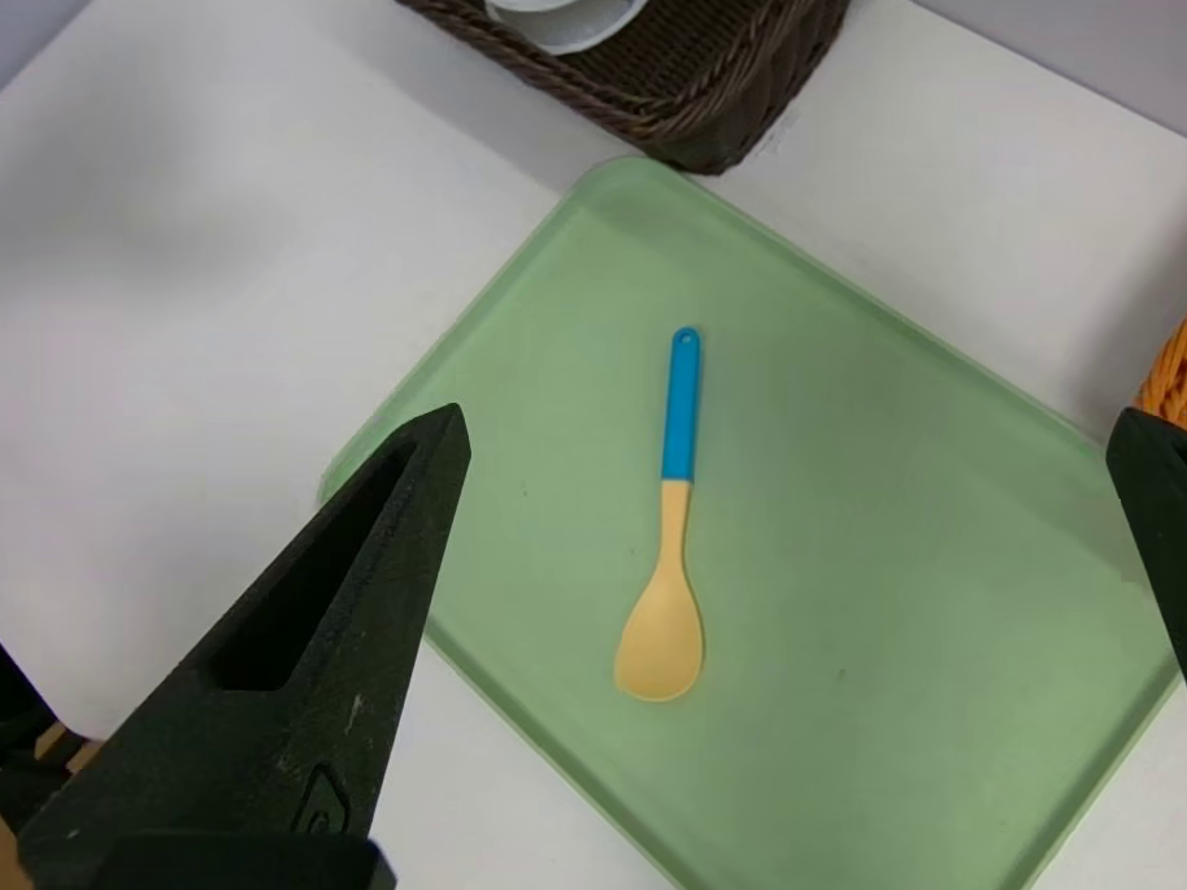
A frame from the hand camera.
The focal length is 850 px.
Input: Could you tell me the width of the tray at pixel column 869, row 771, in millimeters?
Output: It's about 271mm across.
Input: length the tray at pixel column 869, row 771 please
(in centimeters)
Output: around 38.5cm
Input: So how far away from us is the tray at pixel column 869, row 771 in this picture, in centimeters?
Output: About 36.5cm.
